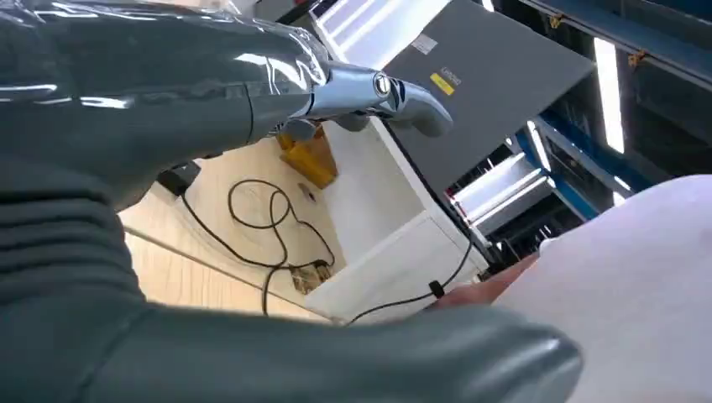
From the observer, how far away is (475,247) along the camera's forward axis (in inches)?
23.36
